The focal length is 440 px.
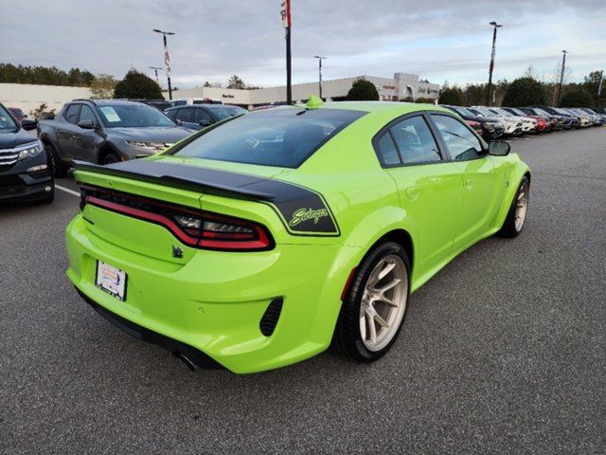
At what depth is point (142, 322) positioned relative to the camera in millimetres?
2074

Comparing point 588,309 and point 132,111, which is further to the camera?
point 132,111

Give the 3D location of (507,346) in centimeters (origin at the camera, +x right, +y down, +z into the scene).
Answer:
(128, 74, 274)

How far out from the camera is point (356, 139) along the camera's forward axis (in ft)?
8.52

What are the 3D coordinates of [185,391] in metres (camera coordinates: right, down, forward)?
(-0.63, 0.87, 2.33)

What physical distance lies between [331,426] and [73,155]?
293 inches

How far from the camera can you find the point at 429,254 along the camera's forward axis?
3.06 m

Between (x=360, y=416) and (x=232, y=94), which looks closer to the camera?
(x=360, y=416)

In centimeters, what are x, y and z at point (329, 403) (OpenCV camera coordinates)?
(14, 90, 223)

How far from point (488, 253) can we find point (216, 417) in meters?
3.29

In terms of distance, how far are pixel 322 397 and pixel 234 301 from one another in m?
0.81

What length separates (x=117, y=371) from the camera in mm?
2490

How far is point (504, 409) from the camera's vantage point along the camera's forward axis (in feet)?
7.16

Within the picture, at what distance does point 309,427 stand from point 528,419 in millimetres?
1058

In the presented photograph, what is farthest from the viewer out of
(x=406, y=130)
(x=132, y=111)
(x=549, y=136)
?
(x=549, y=136)

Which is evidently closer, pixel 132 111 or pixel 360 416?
pixel 360 416

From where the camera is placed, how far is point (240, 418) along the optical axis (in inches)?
84.0

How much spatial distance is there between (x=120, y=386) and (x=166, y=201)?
43.4 inches

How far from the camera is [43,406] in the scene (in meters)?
2.21

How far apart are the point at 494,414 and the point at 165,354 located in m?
1.85

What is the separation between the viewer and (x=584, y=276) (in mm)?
3836

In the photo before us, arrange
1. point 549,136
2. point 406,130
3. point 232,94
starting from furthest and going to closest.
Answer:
point 232,94 → point 549,136 → point 406,130

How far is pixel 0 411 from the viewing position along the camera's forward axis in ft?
7.11
